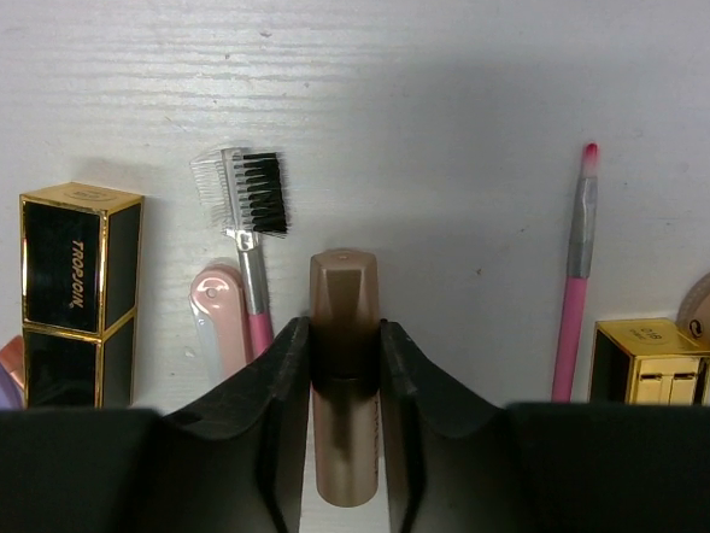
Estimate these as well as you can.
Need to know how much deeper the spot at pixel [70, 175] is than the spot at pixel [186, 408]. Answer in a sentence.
With the spot at pixel [186, 408] set to zero depth, the spot at pixel [70, 175] sits at 5.6 centimeters.
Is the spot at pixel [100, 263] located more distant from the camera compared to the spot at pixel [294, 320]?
no
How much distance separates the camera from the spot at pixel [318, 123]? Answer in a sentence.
The spot at pixel [318, 123] lies at roughly 13.2 centimeters from the camera.
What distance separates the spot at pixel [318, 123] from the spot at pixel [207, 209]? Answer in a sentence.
The segment joining the spot at pixel [318, 123] and the spot at pixel [207, 209] has a length of 4.1 centimeters.
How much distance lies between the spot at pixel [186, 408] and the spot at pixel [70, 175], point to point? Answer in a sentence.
The distance separating the spot at pixel [186, 408] and the spot at pixel [70, 175] is roughly 9.4 centimeters.
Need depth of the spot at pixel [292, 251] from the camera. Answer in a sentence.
Looking through the camera, the spot at pixel [292, 251] is about 14.3 centimeters away.
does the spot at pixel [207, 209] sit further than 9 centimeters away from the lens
yes
